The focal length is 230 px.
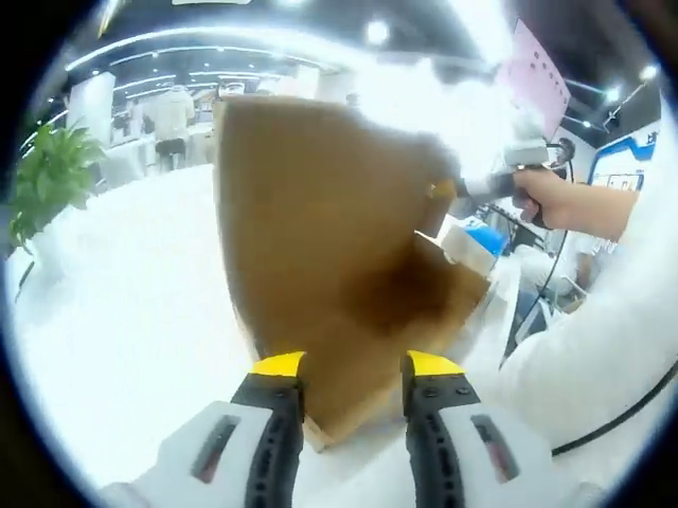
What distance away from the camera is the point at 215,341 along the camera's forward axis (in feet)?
0.734

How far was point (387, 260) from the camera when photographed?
32.1 cm

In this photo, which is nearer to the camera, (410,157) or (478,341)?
(410,157)

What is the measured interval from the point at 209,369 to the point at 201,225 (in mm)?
337

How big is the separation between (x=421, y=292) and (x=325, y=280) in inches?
7.28

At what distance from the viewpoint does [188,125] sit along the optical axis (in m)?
1.633

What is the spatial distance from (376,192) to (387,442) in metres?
0.261

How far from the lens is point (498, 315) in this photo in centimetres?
36.4

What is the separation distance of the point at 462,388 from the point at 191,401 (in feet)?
0.814

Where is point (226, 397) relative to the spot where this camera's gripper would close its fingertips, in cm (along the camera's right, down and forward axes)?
(-12.7, 9.5, 4.9)

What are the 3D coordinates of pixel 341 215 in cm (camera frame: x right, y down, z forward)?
(-0.8, -3.9, 20.1)

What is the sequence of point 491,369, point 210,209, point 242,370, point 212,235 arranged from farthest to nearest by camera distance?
1. point 210,209
2. point 212,235
3. point 491,369
4. point 242,370

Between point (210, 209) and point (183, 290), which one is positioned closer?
point (183, 290)

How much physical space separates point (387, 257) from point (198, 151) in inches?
115.64

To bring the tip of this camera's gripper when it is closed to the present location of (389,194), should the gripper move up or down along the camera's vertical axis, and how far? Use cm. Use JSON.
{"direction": "up", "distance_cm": 12.1}

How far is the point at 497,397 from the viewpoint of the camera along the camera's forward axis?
0.720ft

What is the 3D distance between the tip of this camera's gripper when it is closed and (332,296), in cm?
14.2

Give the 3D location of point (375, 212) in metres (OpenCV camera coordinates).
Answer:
(0.027, -0.050, 0.238)

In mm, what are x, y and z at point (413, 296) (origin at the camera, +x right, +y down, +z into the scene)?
(99, 60, 340)

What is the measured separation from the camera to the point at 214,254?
348 millimetres

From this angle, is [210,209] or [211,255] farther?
[210,209]

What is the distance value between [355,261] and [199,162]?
2930 mm

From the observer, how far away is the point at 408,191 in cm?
26.2

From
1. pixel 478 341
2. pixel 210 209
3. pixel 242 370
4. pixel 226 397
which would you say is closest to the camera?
pixel 226 397

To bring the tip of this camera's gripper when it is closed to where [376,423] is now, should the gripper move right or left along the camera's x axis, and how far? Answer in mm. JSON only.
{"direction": "right", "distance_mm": 30}

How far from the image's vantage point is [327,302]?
264 mm

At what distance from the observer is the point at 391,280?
0.360 m
